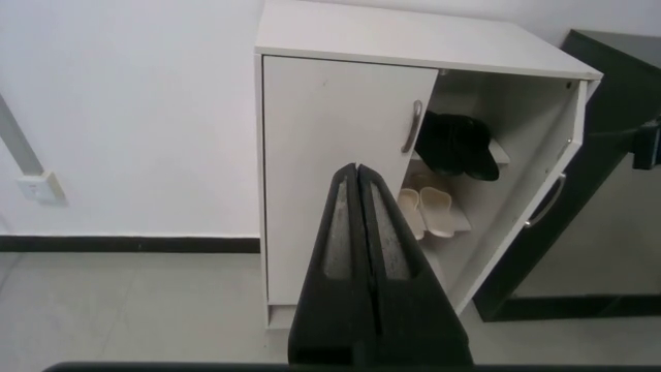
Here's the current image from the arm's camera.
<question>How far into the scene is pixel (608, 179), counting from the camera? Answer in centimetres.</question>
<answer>68.0</answer>
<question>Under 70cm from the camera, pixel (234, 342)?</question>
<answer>no</answer>
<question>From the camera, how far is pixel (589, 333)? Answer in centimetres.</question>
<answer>108.8</answer>
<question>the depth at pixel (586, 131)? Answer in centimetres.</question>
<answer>71.3</answer>
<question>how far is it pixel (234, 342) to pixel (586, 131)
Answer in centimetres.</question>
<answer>100.9</answer>
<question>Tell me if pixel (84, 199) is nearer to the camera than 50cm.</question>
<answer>no</answer>
